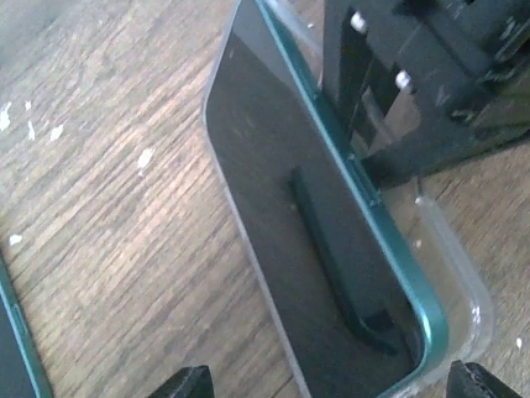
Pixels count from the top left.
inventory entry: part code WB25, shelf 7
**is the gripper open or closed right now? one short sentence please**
it's open, with its two dark tips spread apart.

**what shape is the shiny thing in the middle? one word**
rectangular

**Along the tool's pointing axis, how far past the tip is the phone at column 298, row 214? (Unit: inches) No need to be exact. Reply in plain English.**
The approach-axis offset between the TCP and the phone at column 298, row 214 is 3 inches.

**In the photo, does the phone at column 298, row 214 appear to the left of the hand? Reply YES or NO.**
YES

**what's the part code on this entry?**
WB25

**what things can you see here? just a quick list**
two dark glossy panels with teal edges, a clear plastic piece, black gripper parts, a wood-grain surface

